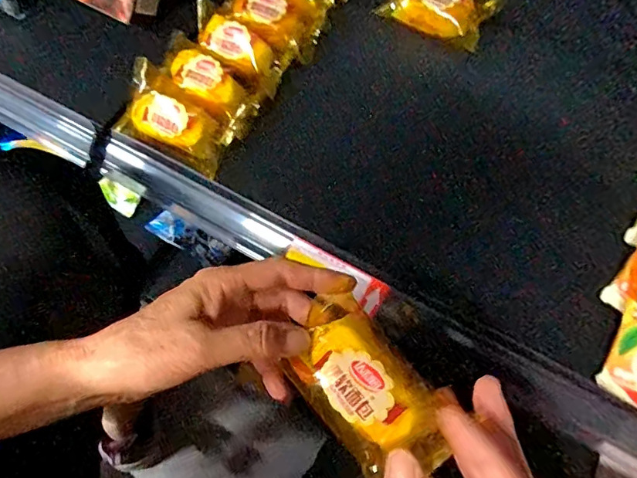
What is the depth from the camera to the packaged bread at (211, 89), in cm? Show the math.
Opposite edges: (171, 35), (246, 129)
Actual size across the view ≈ 11.6 cm
Size in pixels = √((246 - 171)² + (129 - 35)²) = 120 px
Focal length ≈ 460 px
Depth = focal length · actual size / size in pixels = 460 · 11.6 / 120 = 44.5 cm
